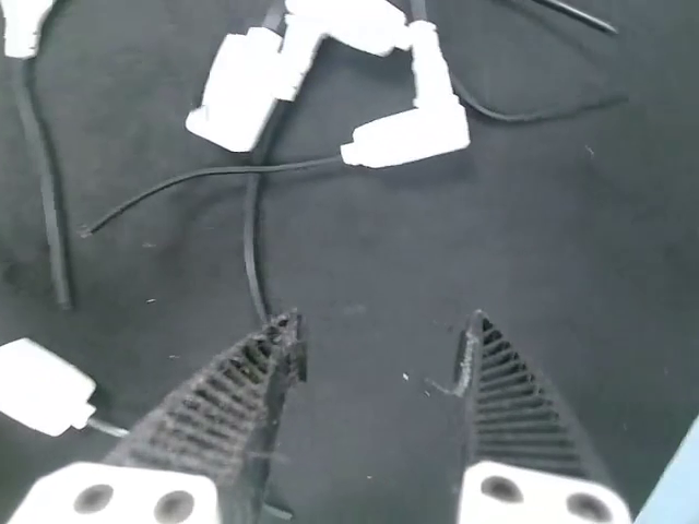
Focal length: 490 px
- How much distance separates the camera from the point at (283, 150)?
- 25.7 cm
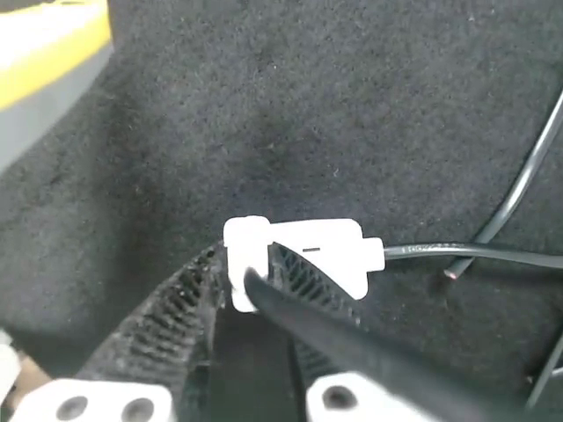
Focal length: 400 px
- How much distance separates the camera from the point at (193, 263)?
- 12.0 cm
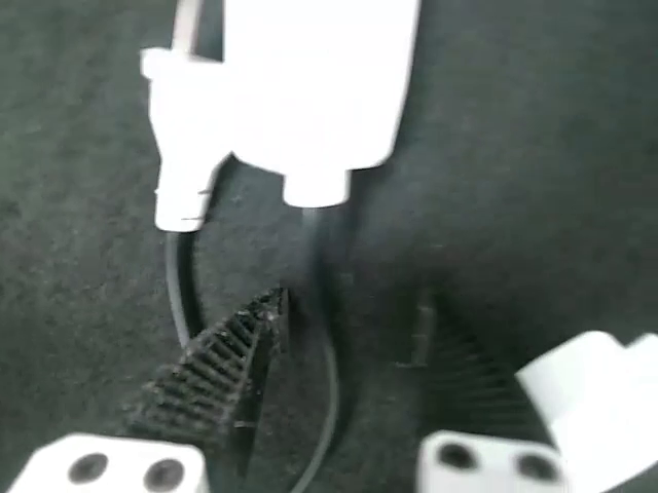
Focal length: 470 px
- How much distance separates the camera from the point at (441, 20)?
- 9.7 cm
